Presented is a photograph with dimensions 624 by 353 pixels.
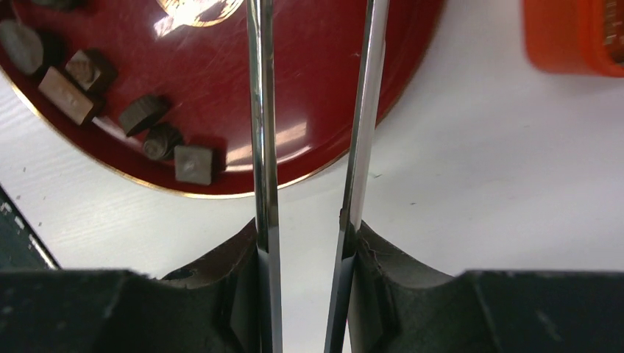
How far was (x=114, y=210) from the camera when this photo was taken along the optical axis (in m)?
0.275

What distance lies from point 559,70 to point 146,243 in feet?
1.080

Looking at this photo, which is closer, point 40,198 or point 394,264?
point 394,264

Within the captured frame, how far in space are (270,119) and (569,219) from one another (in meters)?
0.251

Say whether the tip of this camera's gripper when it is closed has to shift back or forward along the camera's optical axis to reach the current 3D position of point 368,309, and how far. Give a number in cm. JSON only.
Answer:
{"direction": "back", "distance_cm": 6.8}

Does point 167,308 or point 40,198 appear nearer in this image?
point 167,308

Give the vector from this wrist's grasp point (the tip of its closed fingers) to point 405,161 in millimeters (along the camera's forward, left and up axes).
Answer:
(81, -71, 29)

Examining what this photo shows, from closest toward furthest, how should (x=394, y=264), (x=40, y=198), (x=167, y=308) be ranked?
(x=167, y=308)
(x=394, y=264)
(x=40, y=198)

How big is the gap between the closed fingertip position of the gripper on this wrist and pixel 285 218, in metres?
0.111

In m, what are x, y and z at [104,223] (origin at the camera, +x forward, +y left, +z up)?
(0.281, 0.184, -0.041)

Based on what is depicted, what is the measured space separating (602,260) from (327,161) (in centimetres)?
22.6

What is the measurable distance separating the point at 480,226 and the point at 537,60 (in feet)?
0.393

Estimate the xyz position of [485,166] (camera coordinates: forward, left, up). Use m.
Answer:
(0.226, -0.125, 0.008)

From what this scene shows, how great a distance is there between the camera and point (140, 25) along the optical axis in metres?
0.214

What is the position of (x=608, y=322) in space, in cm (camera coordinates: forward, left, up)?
(3.1, -2.9, -1.4)

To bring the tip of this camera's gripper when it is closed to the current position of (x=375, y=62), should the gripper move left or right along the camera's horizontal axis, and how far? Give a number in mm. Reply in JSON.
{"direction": "right", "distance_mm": 19}

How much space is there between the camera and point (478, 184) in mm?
231

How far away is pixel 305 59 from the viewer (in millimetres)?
211

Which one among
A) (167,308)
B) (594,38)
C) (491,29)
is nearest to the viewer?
(167,308)

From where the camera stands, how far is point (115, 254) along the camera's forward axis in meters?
0.292

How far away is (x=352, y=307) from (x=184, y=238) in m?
0.209

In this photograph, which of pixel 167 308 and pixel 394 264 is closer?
pixel 167 308

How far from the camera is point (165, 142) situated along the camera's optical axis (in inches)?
8.97

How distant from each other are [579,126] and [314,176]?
18.2 centimetres

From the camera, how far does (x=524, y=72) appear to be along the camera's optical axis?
0.202 meters

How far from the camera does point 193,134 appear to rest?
23.8cm

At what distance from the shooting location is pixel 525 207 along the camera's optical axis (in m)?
0.233
